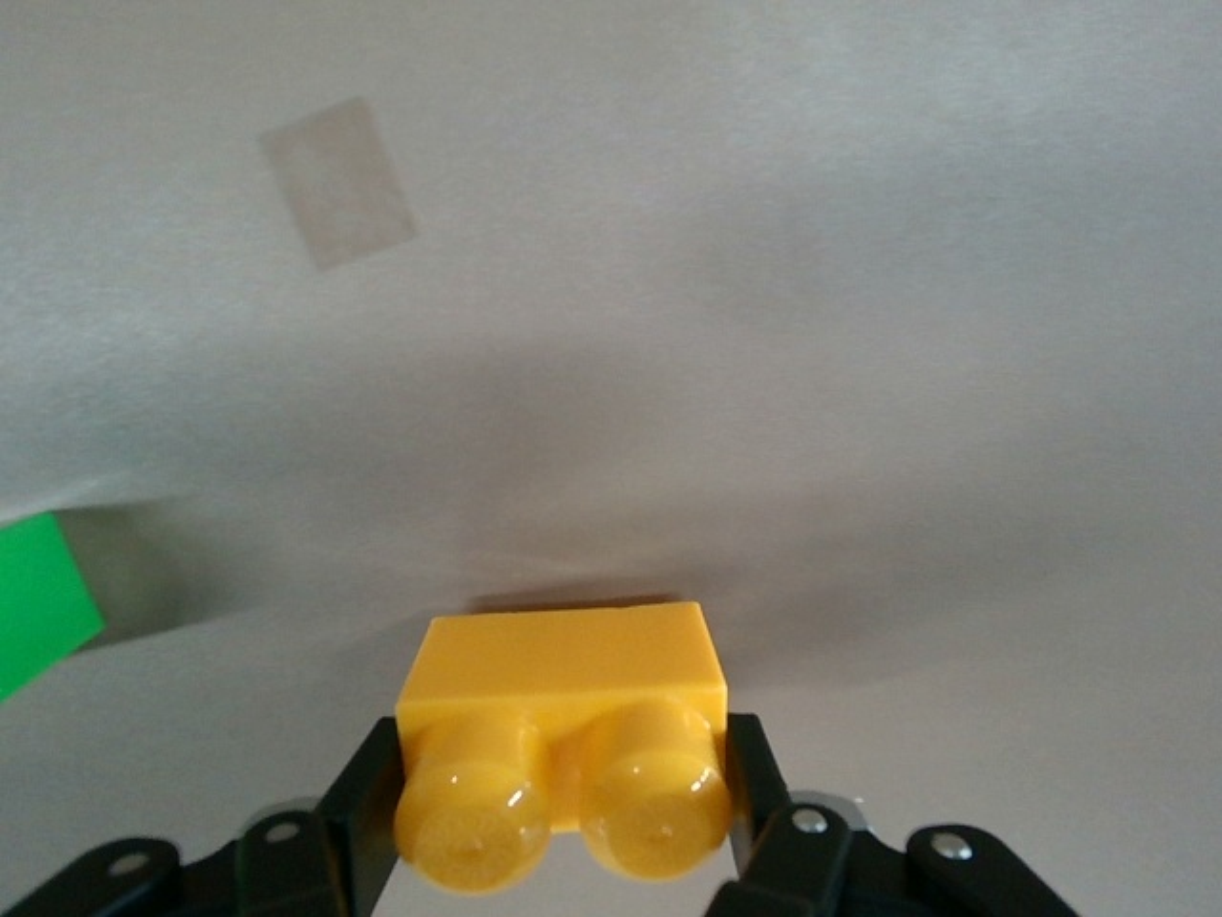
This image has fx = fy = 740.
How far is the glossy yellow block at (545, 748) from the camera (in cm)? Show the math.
Actual size: about 6.0 cm
Endpoints: (404, 757), (723, 738)
Apparent size = sqrt((723 - 404)^2 + (757 - 738)^2) = 320 px
Depth = focal length * actual size / apparent size = 740 * 6.0 / 320 = 13.9 cm
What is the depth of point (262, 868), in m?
0.102
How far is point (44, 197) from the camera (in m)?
0.152
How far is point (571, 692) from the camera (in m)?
0.138
